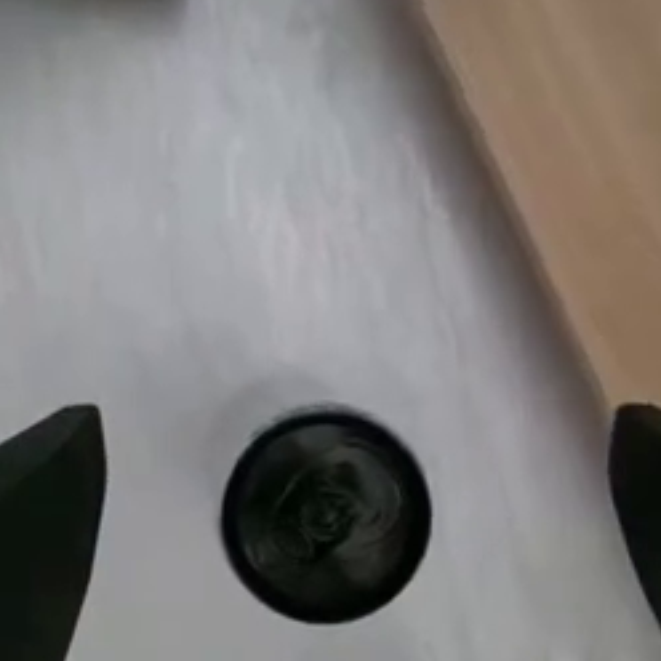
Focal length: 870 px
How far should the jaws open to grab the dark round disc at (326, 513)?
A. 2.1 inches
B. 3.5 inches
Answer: A. 2.1 inches
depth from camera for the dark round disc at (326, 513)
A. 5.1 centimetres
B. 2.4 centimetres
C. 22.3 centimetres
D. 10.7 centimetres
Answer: C. 22.3 centimetres
